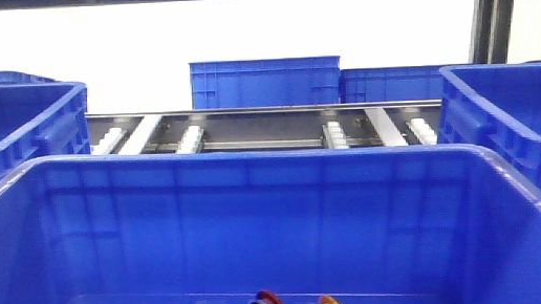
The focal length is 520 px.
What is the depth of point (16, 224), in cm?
45.7
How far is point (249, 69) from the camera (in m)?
1.486
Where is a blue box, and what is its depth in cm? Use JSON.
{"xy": [287, 81], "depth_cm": 148.7}
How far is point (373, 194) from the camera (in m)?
0.489
